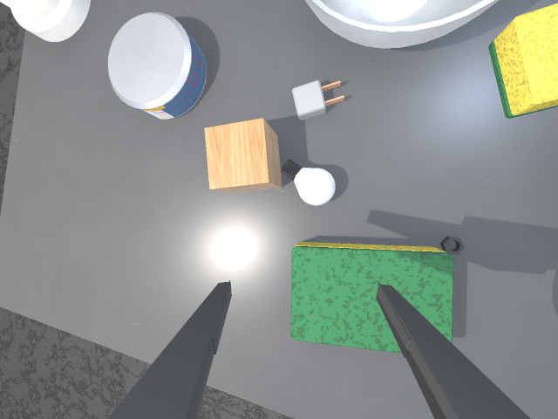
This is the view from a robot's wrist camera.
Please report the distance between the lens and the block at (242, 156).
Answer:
about 7.5 inches
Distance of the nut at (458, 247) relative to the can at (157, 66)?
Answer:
about 11.4 inches
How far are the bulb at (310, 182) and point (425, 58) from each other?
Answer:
about 5.4 inches
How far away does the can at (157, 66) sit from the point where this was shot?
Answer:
about 8.6 inches
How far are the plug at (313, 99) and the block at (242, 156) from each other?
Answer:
about 3.1 inches
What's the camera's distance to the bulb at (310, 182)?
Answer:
about 7.7 inches
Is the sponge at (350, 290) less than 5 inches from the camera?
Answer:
nope
